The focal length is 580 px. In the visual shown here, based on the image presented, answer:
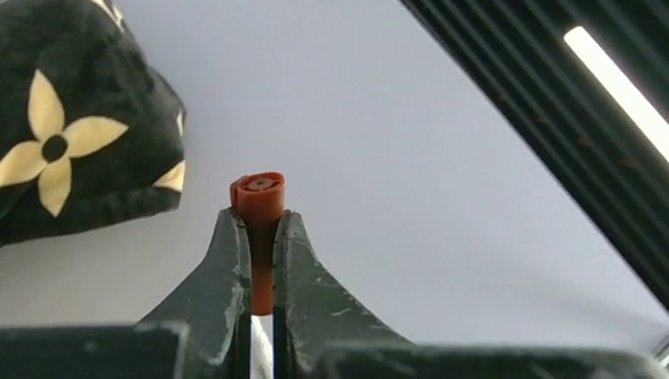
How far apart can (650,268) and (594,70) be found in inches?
46.47

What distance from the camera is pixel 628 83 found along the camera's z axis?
94.42 inches

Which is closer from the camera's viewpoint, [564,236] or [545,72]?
[564,236]

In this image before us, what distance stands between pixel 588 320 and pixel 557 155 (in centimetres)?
225.1

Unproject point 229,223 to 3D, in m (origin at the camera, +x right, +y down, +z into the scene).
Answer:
(-0.024, 0.008, 0.131)

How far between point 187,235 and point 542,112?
7.941 ft

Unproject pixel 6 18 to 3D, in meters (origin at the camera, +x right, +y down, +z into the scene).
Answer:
(-0.406, -0.211, 0.655)

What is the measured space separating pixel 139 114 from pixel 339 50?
0.352 metres

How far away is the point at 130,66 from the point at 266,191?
0.626 metres

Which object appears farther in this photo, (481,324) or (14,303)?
(481,324)

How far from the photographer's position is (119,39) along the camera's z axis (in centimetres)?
70.4

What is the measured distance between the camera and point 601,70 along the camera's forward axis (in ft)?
7.981

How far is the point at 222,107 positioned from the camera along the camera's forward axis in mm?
854

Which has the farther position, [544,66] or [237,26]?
[544,66]

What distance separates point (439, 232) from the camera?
2.944ft

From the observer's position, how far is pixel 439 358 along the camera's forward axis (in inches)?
1.57

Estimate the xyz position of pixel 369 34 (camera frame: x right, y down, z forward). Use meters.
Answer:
(0.053, -0.247, 0.911)

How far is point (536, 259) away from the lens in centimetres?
92.3

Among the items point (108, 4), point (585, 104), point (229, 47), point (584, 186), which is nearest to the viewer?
point (108, 4)

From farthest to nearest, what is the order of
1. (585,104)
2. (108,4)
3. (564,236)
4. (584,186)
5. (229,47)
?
(584,186), (585,104), (564,236), (229,47), (108,4)

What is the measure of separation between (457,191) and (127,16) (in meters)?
0.573

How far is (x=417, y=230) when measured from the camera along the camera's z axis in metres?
0.891

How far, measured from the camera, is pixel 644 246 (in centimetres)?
300.5
